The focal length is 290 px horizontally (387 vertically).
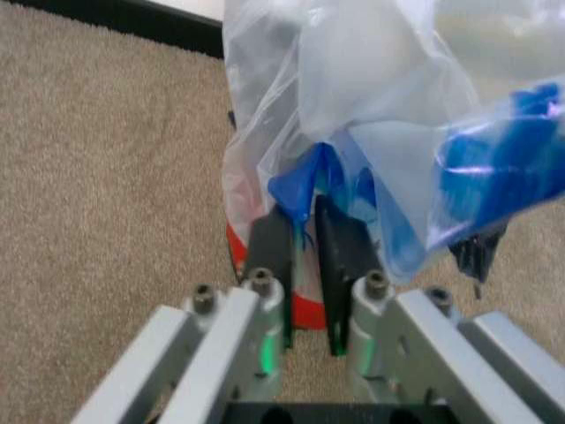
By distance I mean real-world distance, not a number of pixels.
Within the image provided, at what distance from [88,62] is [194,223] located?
25.8 cm

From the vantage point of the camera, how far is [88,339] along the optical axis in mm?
293

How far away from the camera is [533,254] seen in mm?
518

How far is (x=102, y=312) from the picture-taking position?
307 millimetres

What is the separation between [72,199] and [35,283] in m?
0.082

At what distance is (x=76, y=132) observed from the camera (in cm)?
38.1

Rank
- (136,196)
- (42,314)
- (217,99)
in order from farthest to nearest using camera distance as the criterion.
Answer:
(217,99) > (136,196) > (42,314)

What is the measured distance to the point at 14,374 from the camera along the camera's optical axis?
0.872 feet

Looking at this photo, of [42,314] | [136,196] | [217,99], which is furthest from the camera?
[217,99]

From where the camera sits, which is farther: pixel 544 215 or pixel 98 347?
pixel 544 215

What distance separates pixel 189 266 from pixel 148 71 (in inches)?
10.22

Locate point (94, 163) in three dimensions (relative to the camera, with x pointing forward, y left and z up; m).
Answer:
(0.370, 0.242, 0.050)

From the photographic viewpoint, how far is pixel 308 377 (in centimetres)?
33.0

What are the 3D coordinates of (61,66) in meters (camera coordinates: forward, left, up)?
(0.412, 0.318, 0.162)

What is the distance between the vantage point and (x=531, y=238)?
535 mm

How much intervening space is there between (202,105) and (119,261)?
222 millimetres

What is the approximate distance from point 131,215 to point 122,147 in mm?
82

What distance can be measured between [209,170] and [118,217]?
0.126 m

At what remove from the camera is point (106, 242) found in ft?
1.102

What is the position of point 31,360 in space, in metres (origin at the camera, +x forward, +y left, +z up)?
(0.273, 0.239, -0.105)

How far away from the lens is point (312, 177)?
121mm

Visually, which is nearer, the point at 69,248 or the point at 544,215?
the point at 69,248

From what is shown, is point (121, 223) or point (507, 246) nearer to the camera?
point (121, 223)
